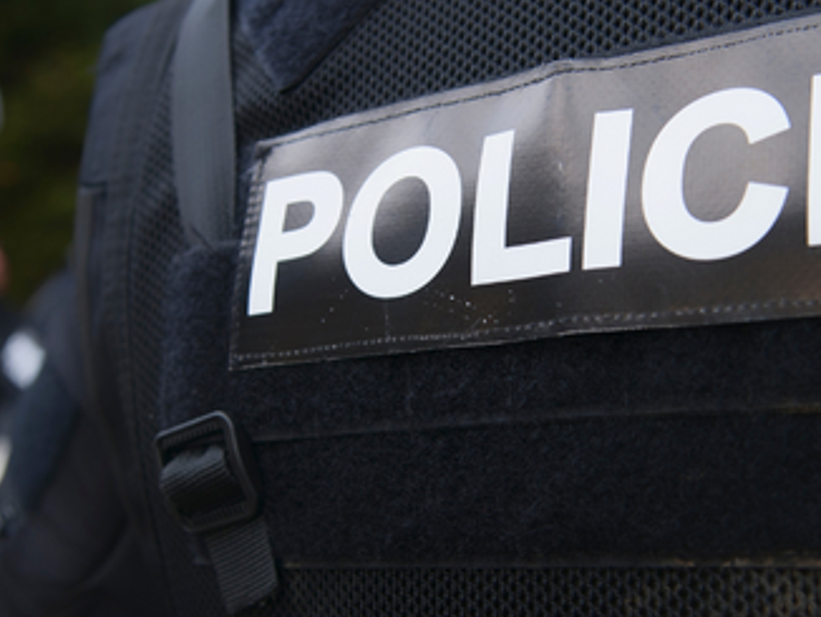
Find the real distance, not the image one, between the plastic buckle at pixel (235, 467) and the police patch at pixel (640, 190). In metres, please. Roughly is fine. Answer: I'd say 0.18 m.
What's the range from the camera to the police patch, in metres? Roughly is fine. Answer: The police patch sits about 0.41 m away.
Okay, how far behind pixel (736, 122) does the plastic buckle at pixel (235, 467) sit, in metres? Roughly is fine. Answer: Just about 0.08 m.
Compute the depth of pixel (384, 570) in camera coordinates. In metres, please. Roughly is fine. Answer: 0.46 m or so.
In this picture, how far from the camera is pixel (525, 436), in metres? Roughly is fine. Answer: I'd estimate 0.43 m.
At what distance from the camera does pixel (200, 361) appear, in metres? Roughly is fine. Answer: Its depth is about 0.50 m.
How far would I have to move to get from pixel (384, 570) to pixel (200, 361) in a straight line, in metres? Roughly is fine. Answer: 0.11 m or so.
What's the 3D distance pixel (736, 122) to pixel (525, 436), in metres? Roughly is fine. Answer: My estimate is 0.12 m.
